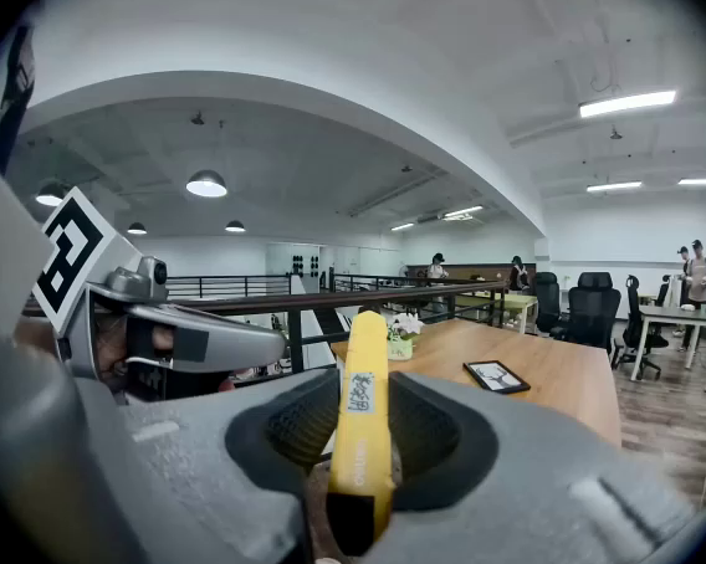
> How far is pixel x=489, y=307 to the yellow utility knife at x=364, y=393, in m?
2.90 m
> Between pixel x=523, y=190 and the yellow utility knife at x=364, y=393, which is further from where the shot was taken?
Pixel x=523, y=190
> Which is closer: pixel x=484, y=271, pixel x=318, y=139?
Pixel x=318, y=139
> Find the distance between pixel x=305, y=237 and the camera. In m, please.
5.66 m
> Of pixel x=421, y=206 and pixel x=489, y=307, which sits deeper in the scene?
Pixel x=421, y=206
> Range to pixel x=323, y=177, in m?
4.08 m
